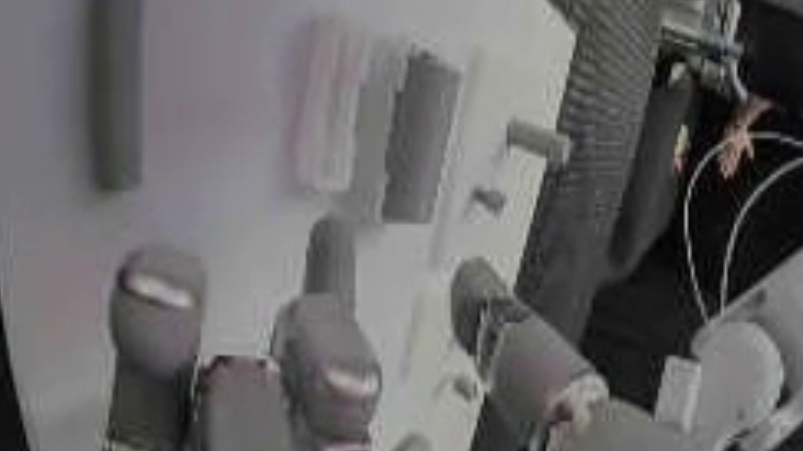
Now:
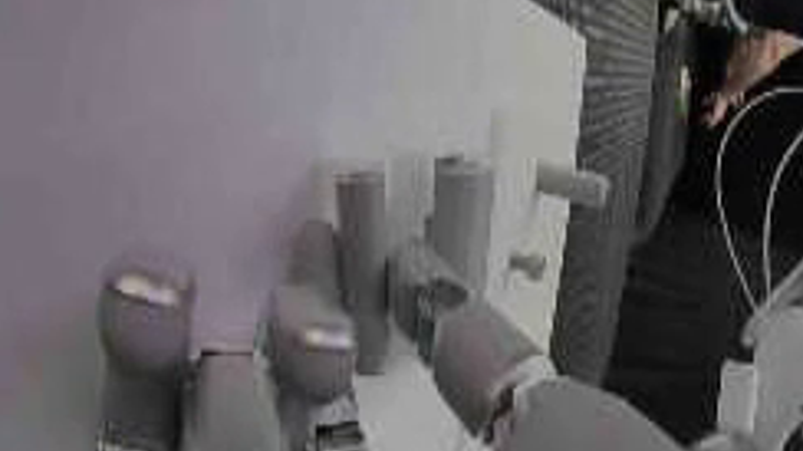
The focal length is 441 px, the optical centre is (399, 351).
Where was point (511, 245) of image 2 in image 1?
[477, 179]
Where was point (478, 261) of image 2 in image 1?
[437, 142]
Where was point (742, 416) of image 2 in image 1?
[680, 410]
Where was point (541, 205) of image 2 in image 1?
[511, 154]
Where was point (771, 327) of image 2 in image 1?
[720, 337]
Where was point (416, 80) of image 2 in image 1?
out of view
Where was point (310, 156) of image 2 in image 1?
[310, 9]
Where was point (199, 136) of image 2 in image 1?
out of view
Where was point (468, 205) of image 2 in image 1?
[434, 89]
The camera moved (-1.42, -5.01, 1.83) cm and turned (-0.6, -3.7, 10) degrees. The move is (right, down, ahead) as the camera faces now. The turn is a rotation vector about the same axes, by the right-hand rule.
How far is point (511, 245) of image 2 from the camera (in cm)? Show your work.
Match in image 1: (477, 179)
Lens distortion: too large to triangulate
Depth ≈ 25.3 cm
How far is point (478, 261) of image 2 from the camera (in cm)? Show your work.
Match in image 1: (437, 142)
Lens distortion: too large to triangulate
Depth ≈ 16.2 cm
